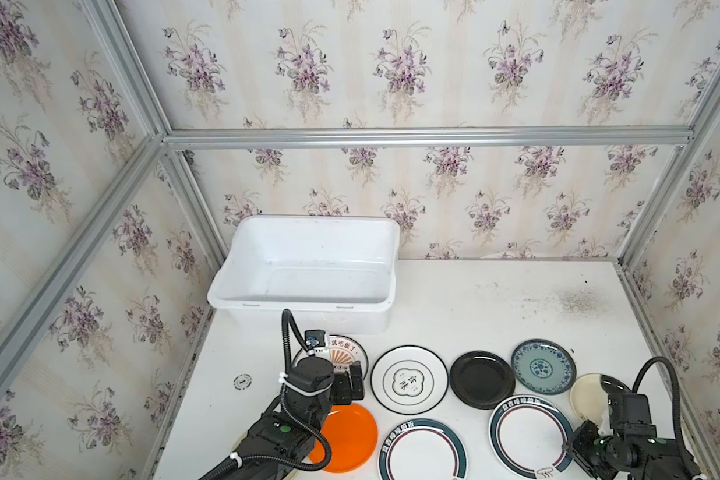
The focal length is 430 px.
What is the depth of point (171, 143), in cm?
95.5
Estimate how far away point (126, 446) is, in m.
0.85
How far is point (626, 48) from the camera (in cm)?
88.1
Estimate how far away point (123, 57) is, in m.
0.81
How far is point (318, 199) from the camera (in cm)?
115.8
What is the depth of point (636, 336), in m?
1.09
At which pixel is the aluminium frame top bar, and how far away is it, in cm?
(658, 133), 101.7 cm
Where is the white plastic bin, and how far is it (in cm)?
(334, 275), 119.8 cm
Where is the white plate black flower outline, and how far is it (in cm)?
(407, 379), 98.2 cm
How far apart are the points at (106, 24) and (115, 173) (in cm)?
26.1
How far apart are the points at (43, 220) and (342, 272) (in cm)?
65.5
